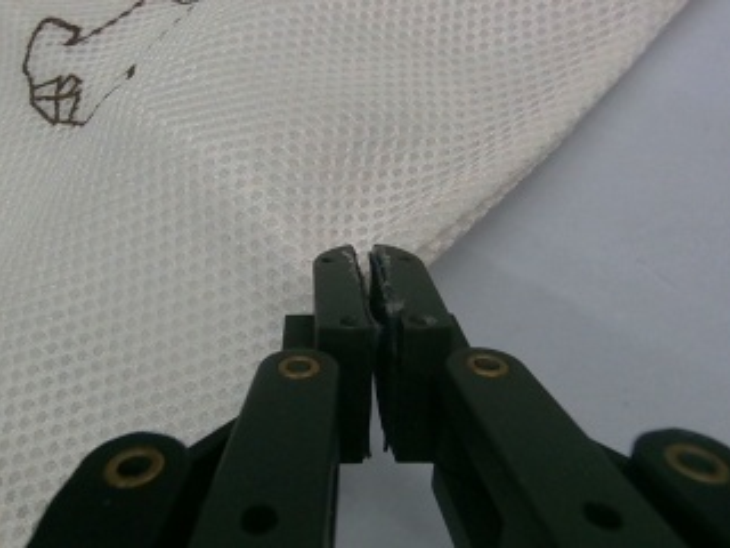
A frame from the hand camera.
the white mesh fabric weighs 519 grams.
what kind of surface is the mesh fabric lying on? a plain, pale bluish-grey surface
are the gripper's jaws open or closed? the gripper's jaws are almost fully closed.
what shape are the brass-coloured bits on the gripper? they're round, like little rings.
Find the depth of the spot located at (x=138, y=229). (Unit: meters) 0.122 metres
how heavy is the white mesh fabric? the white mesh fabric weighs 519 grams.
